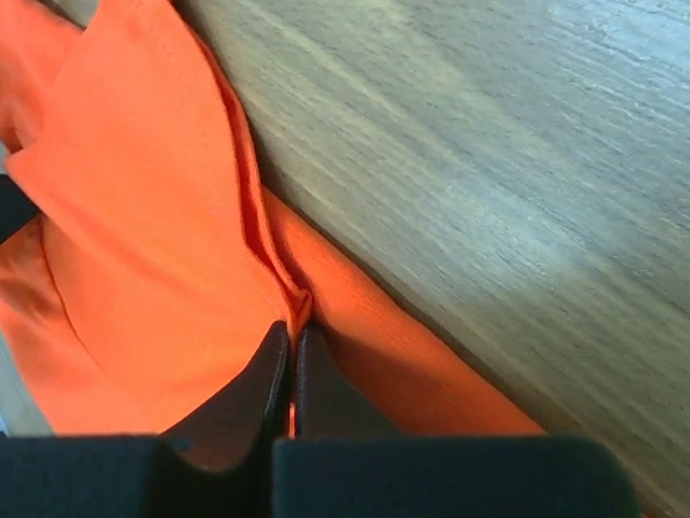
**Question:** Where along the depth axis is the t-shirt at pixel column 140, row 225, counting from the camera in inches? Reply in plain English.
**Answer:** The depth at the t-shirt at pixel column 140, row 225 is 7.8 inches.

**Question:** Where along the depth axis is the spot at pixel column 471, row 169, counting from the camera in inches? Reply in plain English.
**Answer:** The depth at the spot at pixel column 471, row 169 is 4.4 inches.

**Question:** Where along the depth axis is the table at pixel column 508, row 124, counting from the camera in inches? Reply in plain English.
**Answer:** The depth at the table at pixel column 508, row 124 is 4.1 inches.

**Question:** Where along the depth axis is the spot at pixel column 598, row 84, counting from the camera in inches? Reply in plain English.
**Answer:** The depth at the spot at pixel column 598, row 84 is 3.6 inches.

